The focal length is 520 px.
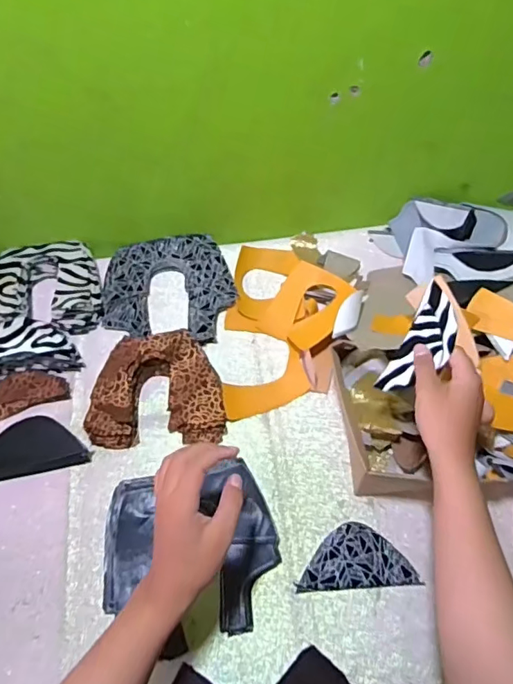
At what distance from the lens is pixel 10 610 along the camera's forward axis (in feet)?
2.06

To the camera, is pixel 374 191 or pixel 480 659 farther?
pixel 374 191

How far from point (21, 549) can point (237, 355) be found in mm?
353

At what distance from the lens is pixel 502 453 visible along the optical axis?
2.048 ft

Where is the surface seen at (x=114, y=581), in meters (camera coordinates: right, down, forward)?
(-0.157, 0.262, 0.611)

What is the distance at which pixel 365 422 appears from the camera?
2.053ft

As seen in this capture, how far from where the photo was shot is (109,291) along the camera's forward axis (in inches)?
30.88

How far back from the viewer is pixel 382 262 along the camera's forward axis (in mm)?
820

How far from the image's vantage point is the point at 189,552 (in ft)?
1.43

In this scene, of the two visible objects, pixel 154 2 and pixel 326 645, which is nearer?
pixel 154 2

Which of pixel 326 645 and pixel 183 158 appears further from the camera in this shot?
pixel 183 158

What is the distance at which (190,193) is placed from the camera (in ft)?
2.47

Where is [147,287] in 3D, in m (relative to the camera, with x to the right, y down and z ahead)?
(-0.168, -0.087, 0.796)

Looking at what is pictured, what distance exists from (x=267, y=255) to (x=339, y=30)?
1.148 feet

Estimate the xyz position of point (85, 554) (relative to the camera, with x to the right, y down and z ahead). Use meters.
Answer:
(-0.202, 0.247, 0.649)

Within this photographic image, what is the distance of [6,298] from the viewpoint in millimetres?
750

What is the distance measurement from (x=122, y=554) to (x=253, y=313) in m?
0.36

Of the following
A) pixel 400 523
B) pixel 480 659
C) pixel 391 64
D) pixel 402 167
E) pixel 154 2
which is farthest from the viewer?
pixel 402 167

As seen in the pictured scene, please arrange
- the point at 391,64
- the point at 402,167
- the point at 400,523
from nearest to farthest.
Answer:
the point at 391,64 → the point at 400,523 → the point at 402,167

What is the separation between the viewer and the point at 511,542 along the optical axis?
2.086 ft

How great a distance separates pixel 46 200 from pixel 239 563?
54.9 centimetres

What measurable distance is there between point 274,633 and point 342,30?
675 millimetres

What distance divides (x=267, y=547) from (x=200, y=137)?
518mm
